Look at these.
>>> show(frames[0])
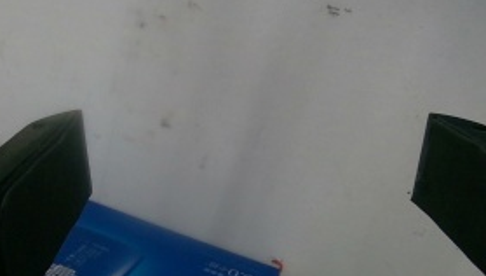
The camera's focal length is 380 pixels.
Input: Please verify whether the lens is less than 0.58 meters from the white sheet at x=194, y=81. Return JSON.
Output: {"answer": true}
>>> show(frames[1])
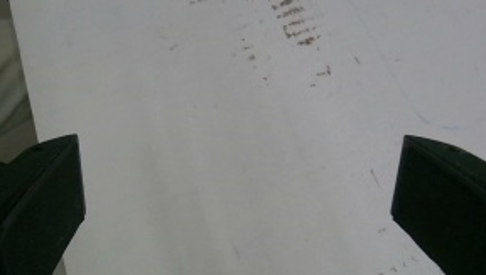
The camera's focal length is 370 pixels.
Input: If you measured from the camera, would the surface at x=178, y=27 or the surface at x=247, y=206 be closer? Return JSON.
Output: {"answer": "surface at x=247, y=206"}
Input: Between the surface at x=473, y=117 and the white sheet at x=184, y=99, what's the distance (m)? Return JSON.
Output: {"answer_m": 0.249}
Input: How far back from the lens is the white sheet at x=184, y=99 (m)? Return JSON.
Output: {"answer_m": 0.294}
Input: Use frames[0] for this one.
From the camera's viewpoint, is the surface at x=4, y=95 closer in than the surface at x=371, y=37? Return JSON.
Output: {"answer": false}
